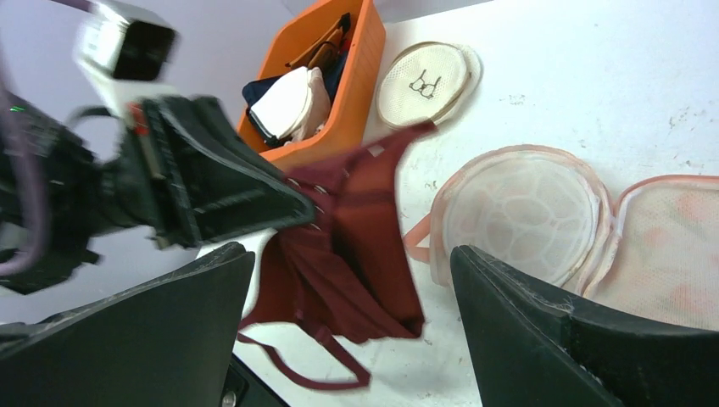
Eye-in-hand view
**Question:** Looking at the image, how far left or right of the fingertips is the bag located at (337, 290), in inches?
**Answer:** left by 0.4 in

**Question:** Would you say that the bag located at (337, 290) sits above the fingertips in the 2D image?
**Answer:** no

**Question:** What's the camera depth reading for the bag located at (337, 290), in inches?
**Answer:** 10.4 in

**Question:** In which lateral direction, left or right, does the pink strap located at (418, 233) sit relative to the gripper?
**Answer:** right

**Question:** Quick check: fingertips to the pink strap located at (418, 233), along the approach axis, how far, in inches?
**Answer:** 7.6 in

